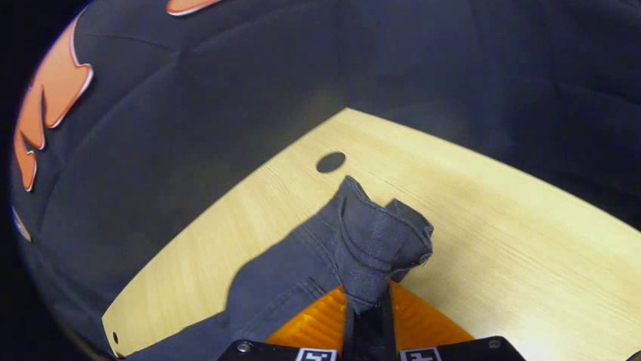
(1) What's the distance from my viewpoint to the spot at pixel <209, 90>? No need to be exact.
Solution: About 12 in
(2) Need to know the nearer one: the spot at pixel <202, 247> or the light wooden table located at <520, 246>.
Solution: The light wooden table located at <520, 246>
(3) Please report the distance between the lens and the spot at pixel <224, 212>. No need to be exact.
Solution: About 16 in
